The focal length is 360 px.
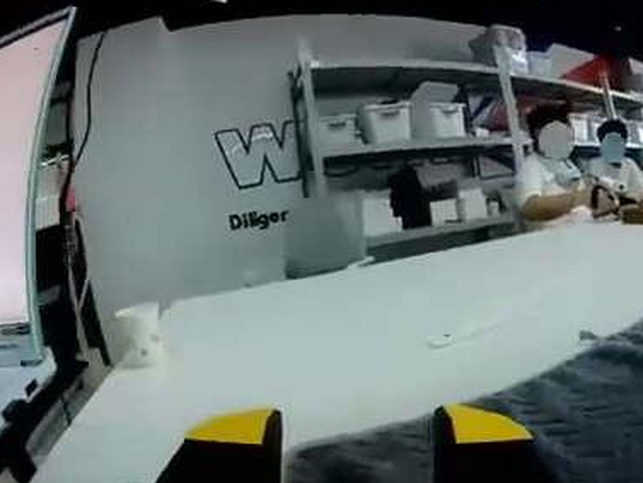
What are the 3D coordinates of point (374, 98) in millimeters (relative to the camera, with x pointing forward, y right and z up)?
(2652, 395, 1119)

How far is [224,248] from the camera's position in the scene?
2.575m

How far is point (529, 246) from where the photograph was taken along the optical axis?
2.962 ft

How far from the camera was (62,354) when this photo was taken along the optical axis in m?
1.853

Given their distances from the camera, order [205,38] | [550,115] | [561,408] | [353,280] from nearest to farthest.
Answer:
[561,408] → [353,280] → [550,115] → [205,38]

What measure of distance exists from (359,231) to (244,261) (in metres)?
1.124

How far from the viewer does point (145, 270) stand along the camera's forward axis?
237.5 centimetres

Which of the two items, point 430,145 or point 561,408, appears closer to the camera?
point 561,408

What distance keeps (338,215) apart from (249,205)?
0.959m

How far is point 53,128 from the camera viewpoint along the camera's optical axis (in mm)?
2649

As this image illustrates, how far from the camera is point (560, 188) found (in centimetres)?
140.0

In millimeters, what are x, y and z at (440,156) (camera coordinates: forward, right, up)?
(2876, 993, 725)

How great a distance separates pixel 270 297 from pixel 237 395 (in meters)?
0.459

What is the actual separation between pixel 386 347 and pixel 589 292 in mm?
341

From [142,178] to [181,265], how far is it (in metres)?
0.691

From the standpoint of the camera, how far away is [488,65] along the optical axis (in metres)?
2.465

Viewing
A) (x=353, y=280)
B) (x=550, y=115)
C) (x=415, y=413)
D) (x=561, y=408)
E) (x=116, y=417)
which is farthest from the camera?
(x=550, y=115)

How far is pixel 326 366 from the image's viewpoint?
0.408 m

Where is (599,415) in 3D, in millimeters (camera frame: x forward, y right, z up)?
(189, 207, -131)

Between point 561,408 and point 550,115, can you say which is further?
point 550,115

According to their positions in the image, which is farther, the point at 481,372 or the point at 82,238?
the point at 82,238

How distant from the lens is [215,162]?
8.333ft

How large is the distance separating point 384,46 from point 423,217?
1.486m
